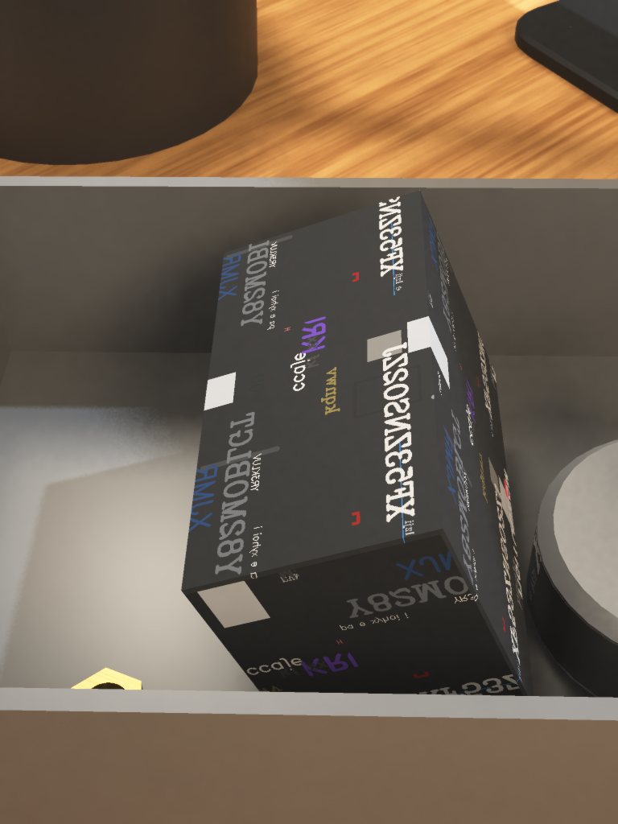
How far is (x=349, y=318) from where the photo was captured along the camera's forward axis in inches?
12.69

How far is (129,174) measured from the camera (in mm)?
534

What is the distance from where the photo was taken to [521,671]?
0.304m

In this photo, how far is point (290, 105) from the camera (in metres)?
0.574

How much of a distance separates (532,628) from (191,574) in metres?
0.122

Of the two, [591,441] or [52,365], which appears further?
[52,365]

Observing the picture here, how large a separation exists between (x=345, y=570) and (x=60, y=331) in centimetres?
20.6

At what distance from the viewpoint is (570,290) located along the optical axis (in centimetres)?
41.9

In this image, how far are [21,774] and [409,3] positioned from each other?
0.493m

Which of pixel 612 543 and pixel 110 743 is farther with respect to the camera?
pixel 612 543

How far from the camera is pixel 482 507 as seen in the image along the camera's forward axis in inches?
12.29

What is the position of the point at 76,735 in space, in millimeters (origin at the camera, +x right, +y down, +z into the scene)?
(-50, 70, 262)

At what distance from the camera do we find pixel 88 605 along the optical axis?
1.192 feet

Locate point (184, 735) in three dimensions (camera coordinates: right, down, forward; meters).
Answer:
(-0.027, 0.069, 0.261)

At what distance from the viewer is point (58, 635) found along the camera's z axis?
0.356 metres

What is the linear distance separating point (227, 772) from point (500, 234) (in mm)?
209

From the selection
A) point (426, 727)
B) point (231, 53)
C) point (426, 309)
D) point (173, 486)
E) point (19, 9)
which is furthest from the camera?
point (231, 53)
